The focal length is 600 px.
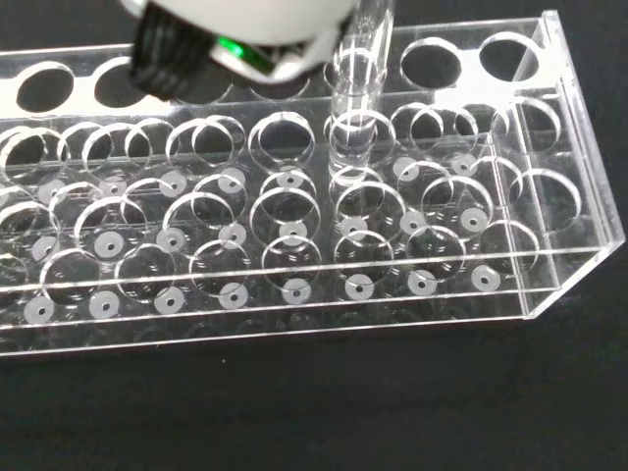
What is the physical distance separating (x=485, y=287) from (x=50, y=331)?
163mm

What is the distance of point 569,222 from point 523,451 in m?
0.087

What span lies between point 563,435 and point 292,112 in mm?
145

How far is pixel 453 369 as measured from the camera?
22.0cm

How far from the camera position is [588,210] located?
0.541 ft

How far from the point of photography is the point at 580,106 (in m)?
0.175

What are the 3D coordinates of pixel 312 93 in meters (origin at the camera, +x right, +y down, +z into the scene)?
(-0.001, -0.046, 0.194)

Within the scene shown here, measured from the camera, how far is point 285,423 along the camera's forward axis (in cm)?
21.2

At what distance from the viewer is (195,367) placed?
220mm

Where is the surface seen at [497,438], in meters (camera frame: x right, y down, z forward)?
(0.063, 0.070, 0.210)

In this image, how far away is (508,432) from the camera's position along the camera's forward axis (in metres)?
0.211

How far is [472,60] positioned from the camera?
0.186 meters

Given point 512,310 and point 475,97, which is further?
point 512,310

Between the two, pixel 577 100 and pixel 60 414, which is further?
pixel 60 414

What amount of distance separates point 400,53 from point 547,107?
0.154 feet

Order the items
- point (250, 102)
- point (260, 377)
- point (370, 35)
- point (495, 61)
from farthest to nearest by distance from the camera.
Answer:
1. point (495, 61)
2. point (260, 377)
3. point (250, 102)
4. point (370, 35)

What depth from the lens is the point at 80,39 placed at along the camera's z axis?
281 mm
